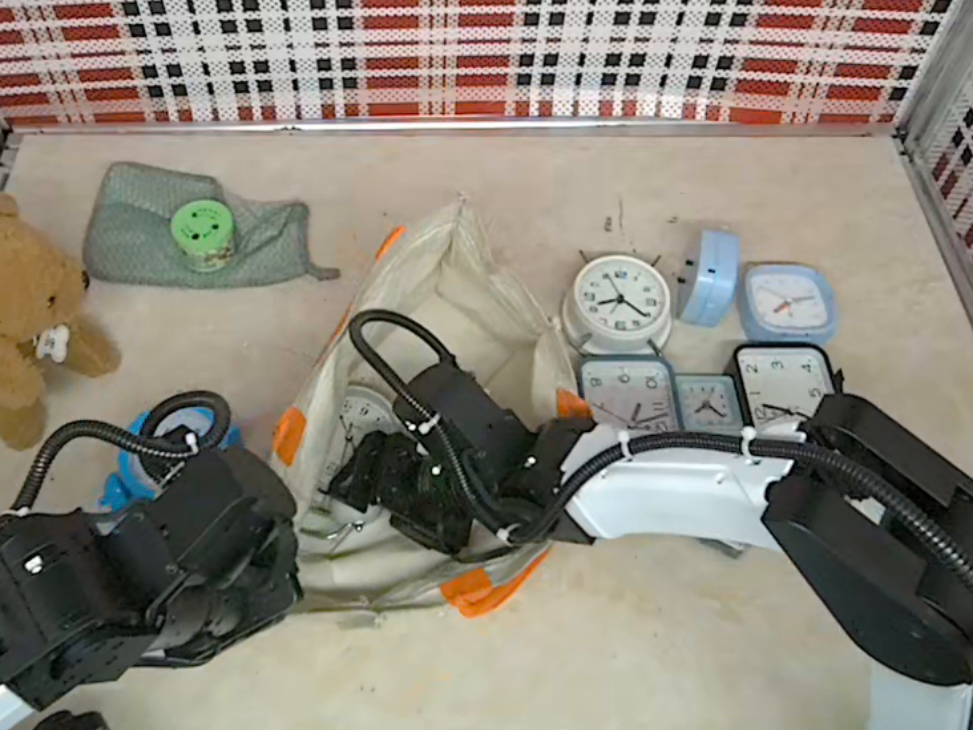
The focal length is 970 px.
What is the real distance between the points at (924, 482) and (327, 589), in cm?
50.6
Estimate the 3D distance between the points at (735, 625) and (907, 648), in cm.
39.0
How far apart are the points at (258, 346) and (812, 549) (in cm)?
69.6
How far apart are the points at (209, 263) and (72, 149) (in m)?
0.303
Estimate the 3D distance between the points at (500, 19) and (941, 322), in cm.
59.6
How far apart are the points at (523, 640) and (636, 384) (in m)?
0.267
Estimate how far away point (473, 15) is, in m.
1.166
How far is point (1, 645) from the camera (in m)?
0.465
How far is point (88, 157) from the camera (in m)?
1.228
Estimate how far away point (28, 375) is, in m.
0.866
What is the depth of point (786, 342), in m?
1.003
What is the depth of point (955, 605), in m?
0.478
